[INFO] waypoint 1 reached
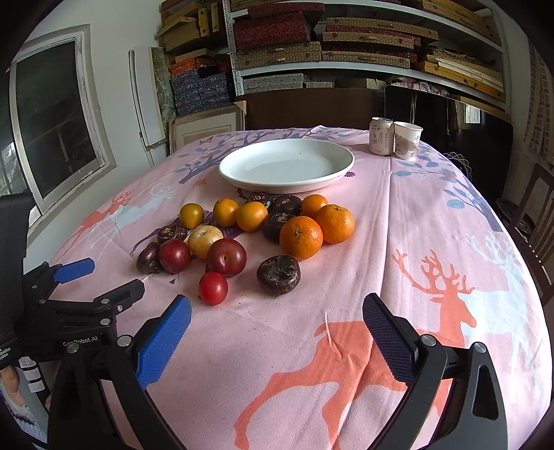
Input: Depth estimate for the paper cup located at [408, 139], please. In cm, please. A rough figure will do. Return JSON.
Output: {"estimate_cm": 38}
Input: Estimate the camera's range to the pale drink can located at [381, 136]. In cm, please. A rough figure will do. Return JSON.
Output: {"estimate_cm": 42}
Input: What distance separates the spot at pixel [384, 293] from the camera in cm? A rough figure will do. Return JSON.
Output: {"estimate_cm": 18}
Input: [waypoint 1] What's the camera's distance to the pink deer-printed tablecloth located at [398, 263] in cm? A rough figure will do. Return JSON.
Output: {"estimate_cm": 20}
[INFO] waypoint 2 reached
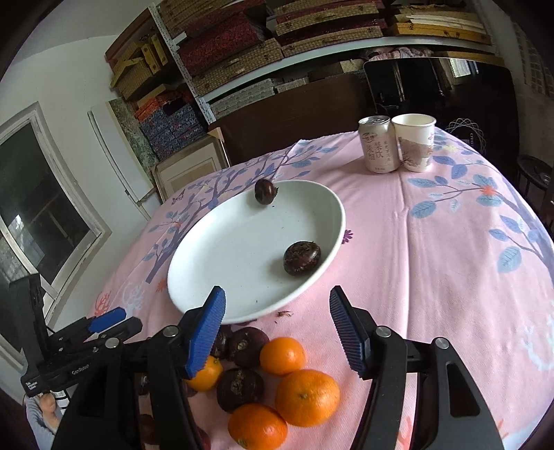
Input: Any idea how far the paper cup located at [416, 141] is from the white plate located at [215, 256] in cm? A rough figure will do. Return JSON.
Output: {"estimate_cm": 35}
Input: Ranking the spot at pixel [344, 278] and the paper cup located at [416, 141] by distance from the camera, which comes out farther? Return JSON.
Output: {"estimate": "paper cup located at [416, 141]"}
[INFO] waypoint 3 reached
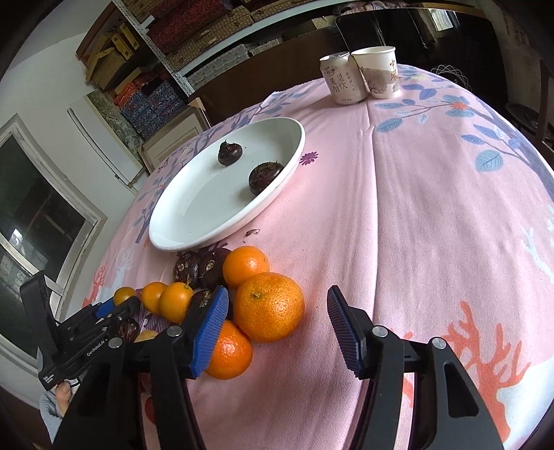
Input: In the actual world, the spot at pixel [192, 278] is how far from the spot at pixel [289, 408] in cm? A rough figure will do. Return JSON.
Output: {"estimate_cm": 15}
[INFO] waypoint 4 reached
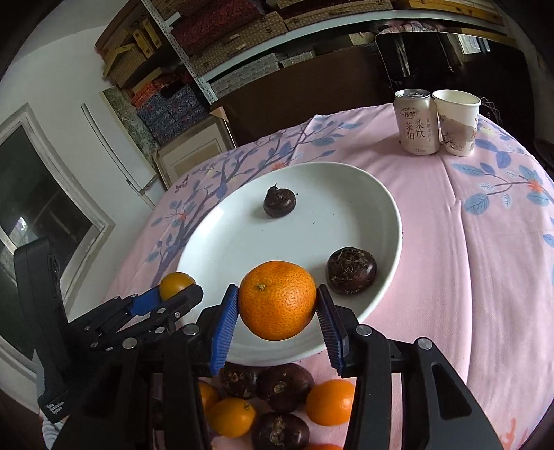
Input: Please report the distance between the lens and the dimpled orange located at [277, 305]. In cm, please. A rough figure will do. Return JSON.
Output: {"estimate_cm": 10}
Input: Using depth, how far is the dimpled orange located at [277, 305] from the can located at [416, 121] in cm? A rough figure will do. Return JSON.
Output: {"estimate_cm": 28}
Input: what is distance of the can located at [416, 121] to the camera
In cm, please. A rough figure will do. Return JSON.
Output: {"estimate_cm": 21}
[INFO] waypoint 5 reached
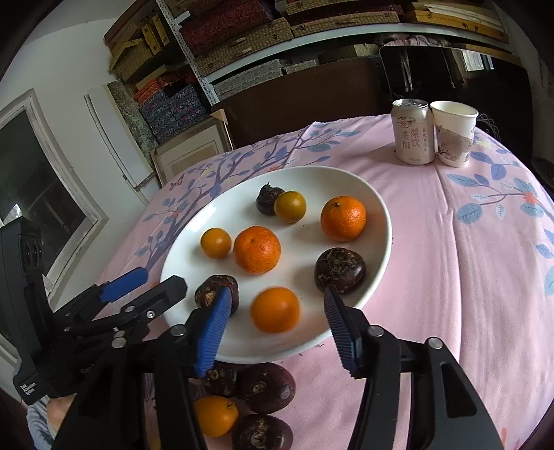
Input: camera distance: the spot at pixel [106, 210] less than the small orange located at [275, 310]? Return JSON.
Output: {"estimate": false}
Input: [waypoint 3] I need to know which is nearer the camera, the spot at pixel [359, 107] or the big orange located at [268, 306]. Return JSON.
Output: {"estimate": "big orange located at [268, 306]"}
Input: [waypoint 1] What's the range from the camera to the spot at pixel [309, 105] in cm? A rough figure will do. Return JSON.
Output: {"estimate_cm": 109}
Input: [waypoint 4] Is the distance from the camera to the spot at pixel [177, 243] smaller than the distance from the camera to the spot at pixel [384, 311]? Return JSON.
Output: {"estimate": false}
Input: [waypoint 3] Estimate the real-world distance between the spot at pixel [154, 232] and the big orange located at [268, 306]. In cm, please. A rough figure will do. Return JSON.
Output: {"estimate_cm": 22}
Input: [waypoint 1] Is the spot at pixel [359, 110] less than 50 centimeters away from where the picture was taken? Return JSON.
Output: {"estimate": false}
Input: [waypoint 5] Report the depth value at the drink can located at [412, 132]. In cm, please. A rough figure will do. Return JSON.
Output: {"estimate_cm": 22}
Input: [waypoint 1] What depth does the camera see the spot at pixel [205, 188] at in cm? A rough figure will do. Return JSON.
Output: {"estimate_cm": 39}
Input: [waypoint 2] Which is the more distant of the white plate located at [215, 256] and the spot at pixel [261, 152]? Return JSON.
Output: {"estimate": "spot at pixel [261, 152]"}
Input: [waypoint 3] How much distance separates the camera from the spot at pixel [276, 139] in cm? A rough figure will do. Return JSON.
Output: {"estimate_cm": 29}
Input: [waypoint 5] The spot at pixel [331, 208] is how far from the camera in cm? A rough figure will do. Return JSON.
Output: {"estimate_cm": 19}
